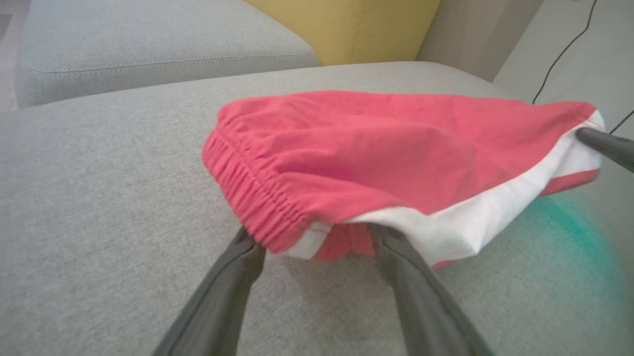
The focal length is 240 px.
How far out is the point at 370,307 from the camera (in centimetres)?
12.7

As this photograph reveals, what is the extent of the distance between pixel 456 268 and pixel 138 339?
0.175 m

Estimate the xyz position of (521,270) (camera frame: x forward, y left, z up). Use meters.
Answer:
(0.166, -0.146, -0.071)

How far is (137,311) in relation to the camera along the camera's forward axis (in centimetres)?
10.6

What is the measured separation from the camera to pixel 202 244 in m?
0.133

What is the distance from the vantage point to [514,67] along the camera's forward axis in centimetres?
67.3

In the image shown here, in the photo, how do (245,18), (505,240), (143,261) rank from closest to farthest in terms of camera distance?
(143,261) → (505,240) → (245,18)

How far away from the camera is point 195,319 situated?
57mm

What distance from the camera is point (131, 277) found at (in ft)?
0.377

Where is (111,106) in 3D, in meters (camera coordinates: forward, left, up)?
(0.219, 0.189, 0.060)

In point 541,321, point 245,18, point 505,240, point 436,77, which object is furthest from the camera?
point 245,18

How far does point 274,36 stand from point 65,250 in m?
0.540

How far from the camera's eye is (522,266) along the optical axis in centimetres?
16.9

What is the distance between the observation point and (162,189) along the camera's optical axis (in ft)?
0.506

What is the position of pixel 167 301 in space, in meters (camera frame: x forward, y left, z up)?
(0.111, 0.069, -0.061)

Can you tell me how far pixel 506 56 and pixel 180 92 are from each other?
82.7 centimetres

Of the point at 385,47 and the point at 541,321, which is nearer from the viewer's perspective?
the point at 541,321

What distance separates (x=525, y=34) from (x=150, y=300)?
0.932 m

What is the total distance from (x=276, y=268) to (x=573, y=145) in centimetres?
23.8

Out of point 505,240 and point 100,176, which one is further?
point 505,240

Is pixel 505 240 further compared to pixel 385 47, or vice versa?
pixel 385 47

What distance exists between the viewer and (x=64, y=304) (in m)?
0.102

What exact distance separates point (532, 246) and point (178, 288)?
9.73 inches
